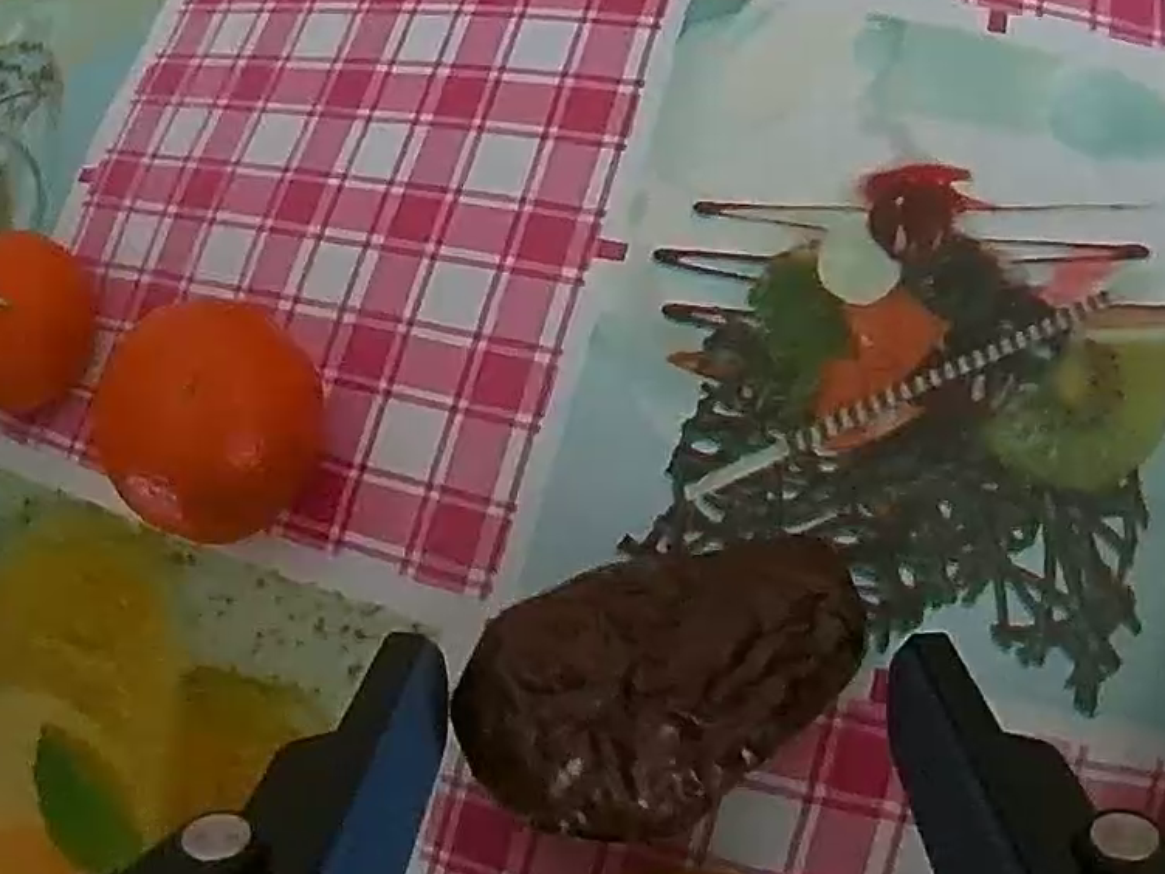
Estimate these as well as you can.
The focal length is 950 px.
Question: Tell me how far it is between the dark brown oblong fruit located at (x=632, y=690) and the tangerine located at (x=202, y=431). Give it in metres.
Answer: 0.075 metres.

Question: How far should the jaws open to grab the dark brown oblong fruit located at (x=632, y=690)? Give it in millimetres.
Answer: 34 millimetres.

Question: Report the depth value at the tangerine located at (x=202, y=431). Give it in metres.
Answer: 0.131 metres.

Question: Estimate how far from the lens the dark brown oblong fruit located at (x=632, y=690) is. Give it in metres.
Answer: 0.111 metres.

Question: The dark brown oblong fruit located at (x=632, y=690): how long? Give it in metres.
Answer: 0.055 metres.

